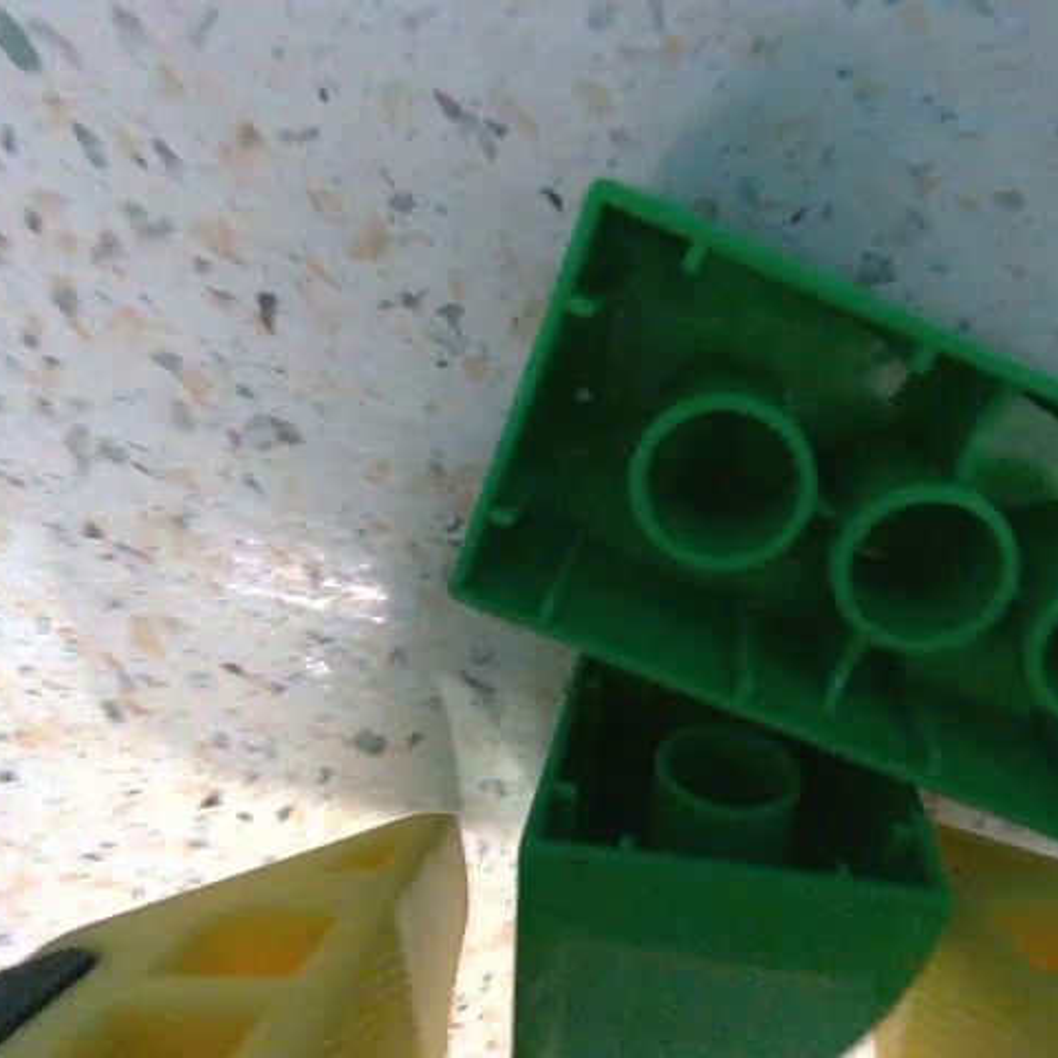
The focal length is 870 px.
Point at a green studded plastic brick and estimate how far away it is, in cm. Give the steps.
Location: (776, 494)
Edge pixels: (833, 753), (1002, 360)
Apparent size = √((1002 − 833)² + (753 − 360)²) = 428 px
True size ≈ 3.2 cm
Distance = focal length × true size ÷ apparent size = 870 × 3.2 ÷ 428 = 6.5 cm
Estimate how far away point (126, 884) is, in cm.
11.0
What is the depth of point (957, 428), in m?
0.065
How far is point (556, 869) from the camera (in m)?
0.063
